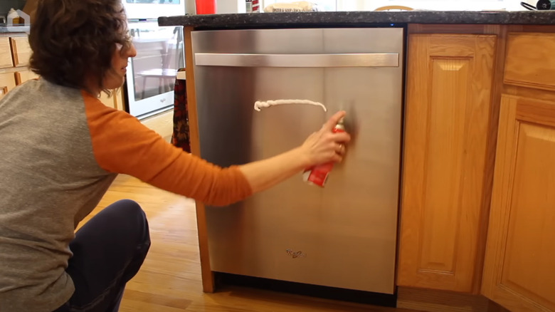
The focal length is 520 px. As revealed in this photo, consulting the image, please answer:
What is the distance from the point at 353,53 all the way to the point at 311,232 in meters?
0.53

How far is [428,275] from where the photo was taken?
4.88 feet

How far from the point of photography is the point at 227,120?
152 centimetres

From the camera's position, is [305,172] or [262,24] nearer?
[305,172]

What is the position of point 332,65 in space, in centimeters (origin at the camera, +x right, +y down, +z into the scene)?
(14, -23, 135)

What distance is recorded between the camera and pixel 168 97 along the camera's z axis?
3352 mm

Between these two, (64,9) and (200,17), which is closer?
(64,9)

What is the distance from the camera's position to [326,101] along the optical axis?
4.58 ft

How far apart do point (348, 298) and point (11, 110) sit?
44.4 inches

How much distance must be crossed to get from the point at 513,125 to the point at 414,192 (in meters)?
0.31

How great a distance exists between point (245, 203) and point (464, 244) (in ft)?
2.08

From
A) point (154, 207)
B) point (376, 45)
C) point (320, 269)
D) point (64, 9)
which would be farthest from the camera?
point (154, 207)

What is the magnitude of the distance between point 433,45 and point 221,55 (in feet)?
1.86

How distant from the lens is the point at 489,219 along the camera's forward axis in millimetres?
1390

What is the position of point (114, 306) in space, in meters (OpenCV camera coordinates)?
(-0.37, 0.35, 1.20)

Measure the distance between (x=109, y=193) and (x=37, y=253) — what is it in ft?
5.75

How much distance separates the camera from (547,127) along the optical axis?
121cm

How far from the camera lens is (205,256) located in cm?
169

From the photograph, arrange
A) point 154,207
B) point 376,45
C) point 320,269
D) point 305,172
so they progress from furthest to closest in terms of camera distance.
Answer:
point 154,207 > point 320,269 > point 376,45 > point 305,172

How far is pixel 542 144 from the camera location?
4.03 feet

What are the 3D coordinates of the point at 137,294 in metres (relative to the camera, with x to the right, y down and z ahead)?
(-0.46, 0.45, 1.72)

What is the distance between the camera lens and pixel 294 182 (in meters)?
1.50

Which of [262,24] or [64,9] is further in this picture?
[262,24]
